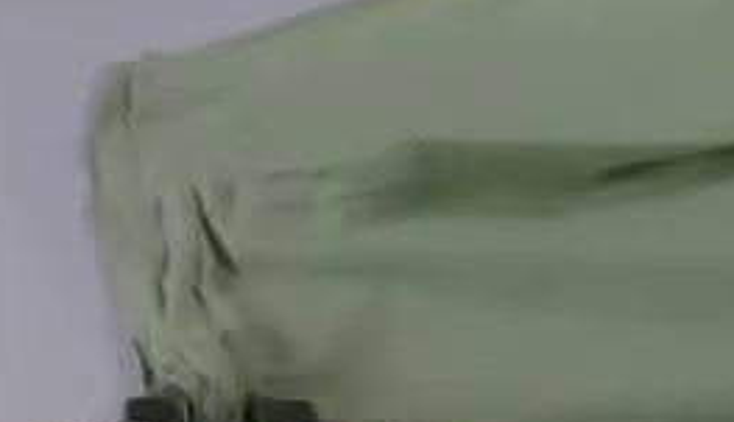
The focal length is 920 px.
Input: Where in the image can you see the cloth?
Output: (609, 191)
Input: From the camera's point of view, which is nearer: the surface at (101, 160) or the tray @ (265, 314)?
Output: can't see any tray
